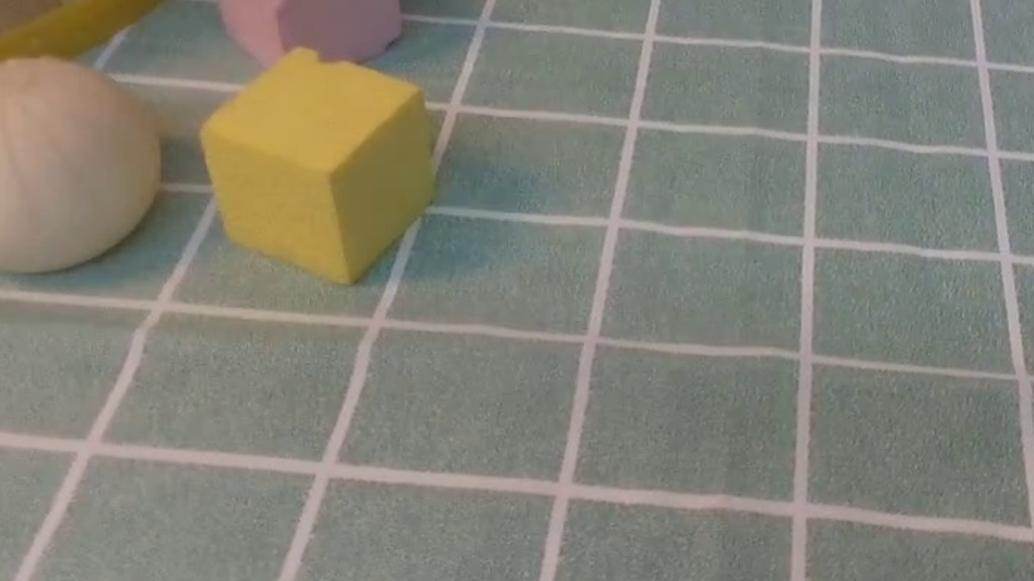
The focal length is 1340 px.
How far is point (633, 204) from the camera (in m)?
0.335
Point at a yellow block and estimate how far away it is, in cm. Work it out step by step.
Pixel: (315, 143)
Edge pixels: (208, 120), (428, 203)
Apparent size = √((428 − 208)² + (203 − 120)²) = 235 px
True size ≈ 5.3 cm
Distance from the camera = focal length × true size ÷ apparent size = 1340 × 5.3 ÷ 235 = 30.2 cm
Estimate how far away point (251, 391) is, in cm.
28.7
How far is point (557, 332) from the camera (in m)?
0.303
